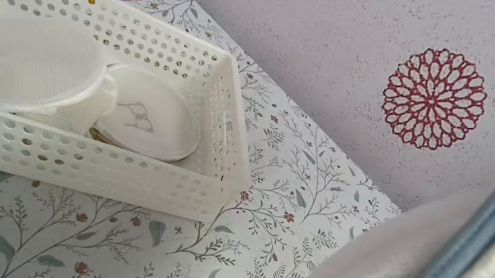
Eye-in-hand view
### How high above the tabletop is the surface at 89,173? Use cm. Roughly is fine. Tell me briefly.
Its height is 3 centimeters.

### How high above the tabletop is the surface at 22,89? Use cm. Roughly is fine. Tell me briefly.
It's 3 centimeters up.

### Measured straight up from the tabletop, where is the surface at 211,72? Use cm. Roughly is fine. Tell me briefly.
Its height is 3 centimeters.

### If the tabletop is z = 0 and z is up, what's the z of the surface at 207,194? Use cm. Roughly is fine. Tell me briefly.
It's 5 centimeters up.

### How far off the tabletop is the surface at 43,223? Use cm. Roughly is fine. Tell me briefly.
Its height is 0 centimeters.

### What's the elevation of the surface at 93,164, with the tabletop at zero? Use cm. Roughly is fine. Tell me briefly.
Its height is 4 centimeters.

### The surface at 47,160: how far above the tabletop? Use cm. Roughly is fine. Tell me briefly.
Its height is 3 centimeters.

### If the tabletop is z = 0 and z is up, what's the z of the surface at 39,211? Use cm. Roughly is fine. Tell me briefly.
Its height is 0 centimeters.

